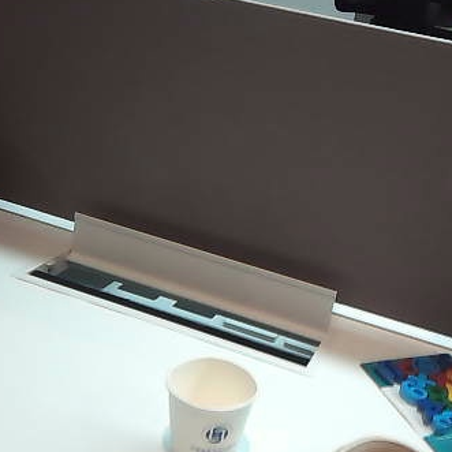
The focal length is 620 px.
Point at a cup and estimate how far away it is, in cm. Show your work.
Pixel: (213, 392)
Endpoints: (170, 415), (247, 415)
Size in pixels = 247 - 170 = 77 px
Physical size ≈ 6.1 cm
Depth = focal length * physical size / size in pixels = 620 * 6.1 / 77 = 49.1 cm
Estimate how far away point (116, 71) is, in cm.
75.2
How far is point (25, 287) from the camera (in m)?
0.746
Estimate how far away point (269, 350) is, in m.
0.712
